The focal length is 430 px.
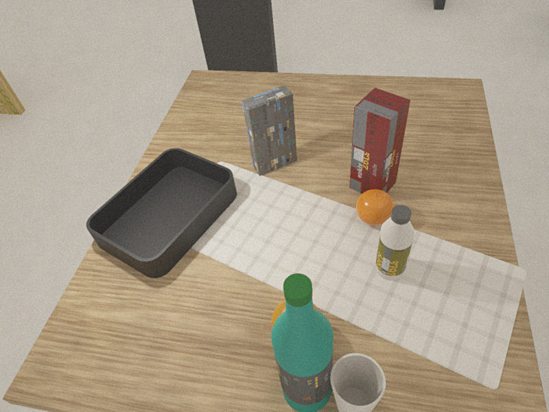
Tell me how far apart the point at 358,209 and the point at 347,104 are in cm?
40.1

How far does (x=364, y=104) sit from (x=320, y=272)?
0.317 metres

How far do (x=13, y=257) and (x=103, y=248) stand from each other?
1.092m

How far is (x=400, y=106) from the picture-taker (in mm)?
763

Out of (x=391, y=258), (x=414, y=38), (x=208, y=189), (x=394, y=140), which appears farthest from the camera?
(x=414, y=38)

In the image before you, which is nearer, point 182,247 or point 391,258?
point 391,258

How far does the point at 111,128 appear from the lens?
2.218 meters

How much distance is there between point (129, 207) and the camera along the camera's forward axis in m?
0.942

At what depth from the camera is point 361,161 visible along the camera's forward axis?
2.798ft

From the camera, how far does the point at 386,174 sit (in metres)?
0.856

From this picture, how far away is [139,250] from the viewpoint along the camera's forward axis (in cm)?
86.6

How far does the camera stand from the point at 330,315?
2.433ft

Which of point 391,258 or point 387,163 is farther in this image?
point 387,163

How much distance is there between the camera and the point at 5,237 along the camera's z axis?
178.4cm

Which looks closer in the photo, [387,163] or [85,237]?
[387,163]

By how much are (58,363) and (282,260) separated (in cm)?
42.3

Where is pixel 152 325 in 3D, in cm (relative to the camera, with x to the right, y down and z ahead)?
(-21.4, 21.0, 75.8)

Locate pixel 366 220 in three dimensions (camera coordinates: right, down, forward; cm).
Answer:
(17.6, 2.7, 83.0)

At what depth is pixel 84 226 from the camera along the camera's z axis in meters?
1.786

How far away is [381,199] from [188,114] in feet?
1.979

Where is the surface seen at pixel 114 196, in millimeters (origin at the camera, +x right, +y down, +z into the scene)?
(-332, -21, 897)

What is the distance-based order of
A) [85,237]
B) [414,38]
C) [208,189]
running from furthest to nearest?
1. [414,38]
2. [85,237]
3. [208,189]

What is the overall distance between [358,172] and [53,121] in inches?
78.57
